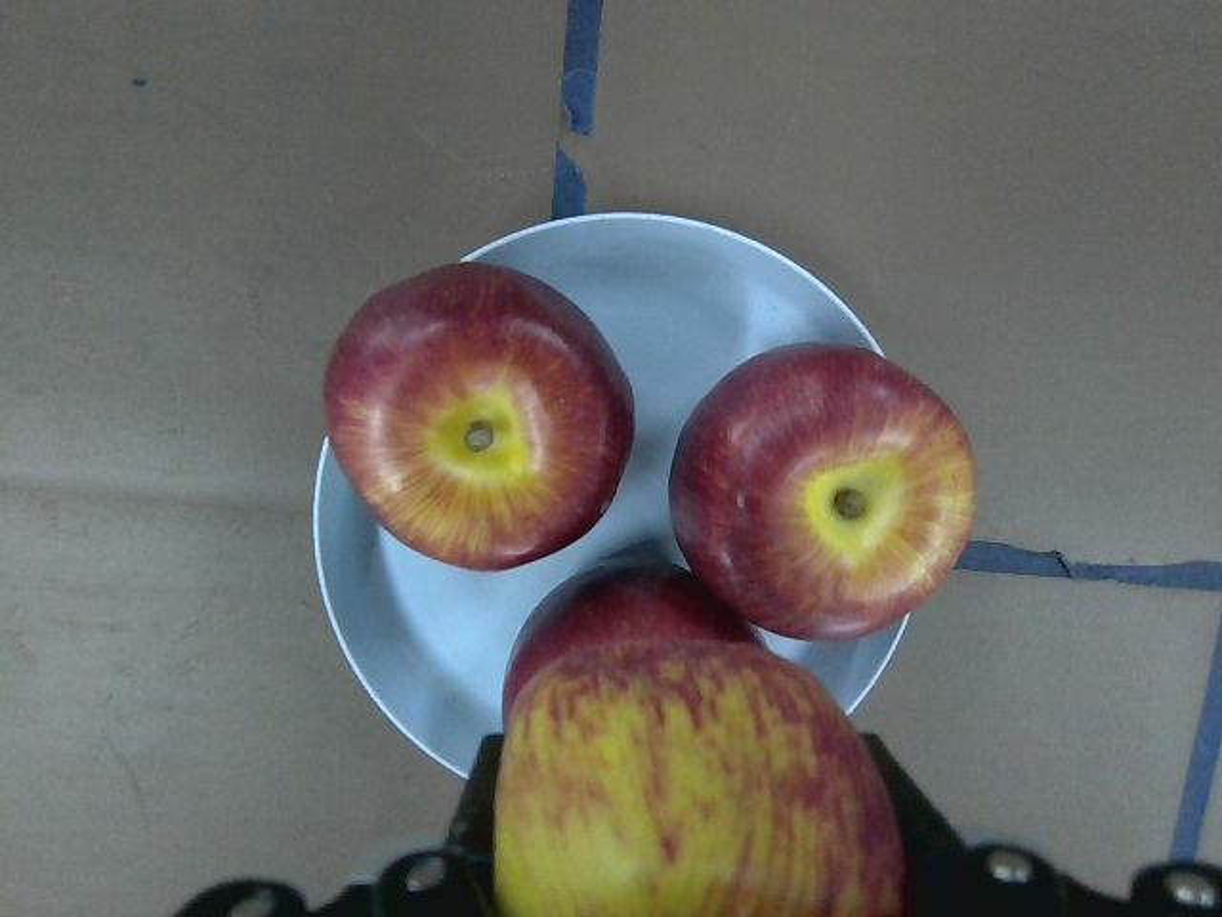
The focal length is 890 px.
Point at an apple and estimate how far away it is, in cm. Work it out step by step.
Position in the image: (478, 392)
Edges: (397, 282), (564, 545)
Apparent size = √((564 - 397)² + (545 - 282)²) = 312 px
Real size ≈ 7.5 cm
Distance = focal length · real size / apparent size = 890 · 7.5 / 312 = 21.4 cm
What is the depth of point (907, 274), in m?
0.277
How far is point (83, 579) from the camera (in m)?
0.279
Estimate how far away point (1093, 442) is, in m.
0.288
